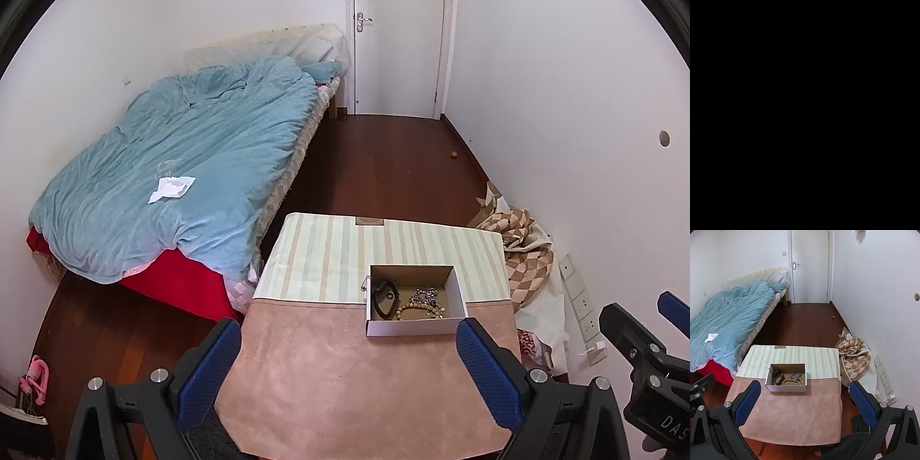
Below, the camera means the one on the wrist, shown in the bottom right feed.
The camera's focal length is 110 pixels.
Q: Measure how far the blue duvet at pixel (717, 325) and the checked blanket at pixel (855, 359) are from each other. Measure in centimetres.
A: 133.3 centimetres.
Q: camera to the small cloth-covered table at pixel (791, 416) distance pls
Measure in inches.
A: 15.2 inches.
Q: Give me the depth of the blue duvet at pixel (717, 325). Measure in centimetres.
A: 77.6 centimetres.
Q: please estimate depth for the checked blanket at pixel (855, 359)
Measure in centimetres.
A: 91.3 centimetres.
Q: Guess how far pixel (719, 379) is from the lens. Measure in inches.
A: 27.6 inches.
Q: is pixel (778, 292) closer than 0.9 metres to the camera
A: No.
